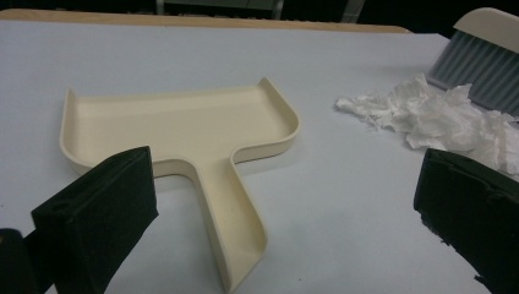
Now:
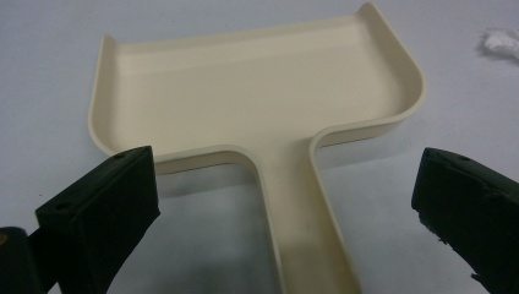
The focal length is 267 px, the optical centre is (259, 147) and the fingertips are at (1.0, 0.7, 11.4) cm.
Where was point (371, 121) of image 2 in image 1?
[269, 141]
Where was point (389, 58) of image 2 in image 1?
[279, 108]
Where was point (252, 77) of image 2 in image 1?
[187, 120]
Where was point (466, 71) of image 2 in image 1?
[327, 119]
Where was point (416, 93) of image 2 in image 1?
[295, 125]
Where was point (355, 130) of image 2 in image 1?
[259, 147]
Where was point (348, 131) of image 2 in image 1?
[254, 148]
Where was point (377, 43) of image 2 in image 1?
[271, 101]
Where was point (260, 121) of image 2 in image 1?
[194, 146]
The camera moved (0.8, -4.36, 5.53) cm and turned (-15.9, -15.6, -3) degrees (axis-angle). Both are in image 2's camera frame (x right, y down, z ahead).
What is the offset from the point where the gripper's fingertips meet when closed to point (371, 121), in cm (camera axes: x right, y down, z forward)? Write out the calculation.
Match in image 1: (269, 141)
Lens distortion: small
Corrected for the turn = (269, 141) rotated by (15.9, 15.6, 3) degrees = (350, 64)
Parallax in y = 64 - 121 = -57 px
Pixels from centre = 64 - 147 = -83 px
Depth = (focal length * move down - pixels from centre * move ahead) / parallax = (267 * (-4.36) - (-83) * 5.53) / (-57) = (-1164.12 - (-458.99)) / (-57) = -705.13 / (-57) = 12.4 cm
Right of the camera = (x - centre x) * depth / focal length = (371 - 259) * 12.4 / 267 = 5.2 cm
Down from the camera = (y - centre y) * depth / focal length = (121 - 147) * 12.4 / 267 = -1.2 cm
Offset = (right, down, depth) - fingertips = (5.2, -1.2, 12.4) - (1.0, 0.7, 11.4) = (4.2, -1.9, 1.0) cm
If I closed now, would that point be between the fingertips? maybe
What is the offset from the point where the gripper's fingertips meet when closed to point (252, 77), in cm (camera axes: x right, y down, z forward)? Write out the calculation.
Match in image 1: (187, 120)
Lens distortion: small
Corrected for the turn = (187, 120) rotated by (15.9, 15.6, 3) degrees = (263, 41)
Parallax in y = 41 - 77 = -36 px
Pixels from centre = 41 - 147 = -106 px
Depth = (focal length * move down - pixels from centre * move ahead) / parallax = (267 * (-4.36) - (-106) * 5.53) / (-36) = (-1164.12 - (-586.18)) / (-36) = -577.94 / (-36) = 16.1 cm
Right of the camera = (x - centre x) * depth / focal length = (252 - 259) * 16.1 / 267 = -0.4 cm
Down from the camera = (y - centre y) * depth / focal length = (77 - 147) * 16.1 / 267 = -4.2 cm
Offset = (right, down, depth) - fingertips = (-0.4, -4.2, 16.1) - (1.0, 0.7, 11.4) = (-1.4, -4.9, 4.7) cm
If I closed now, would that point be between the fingertips? no
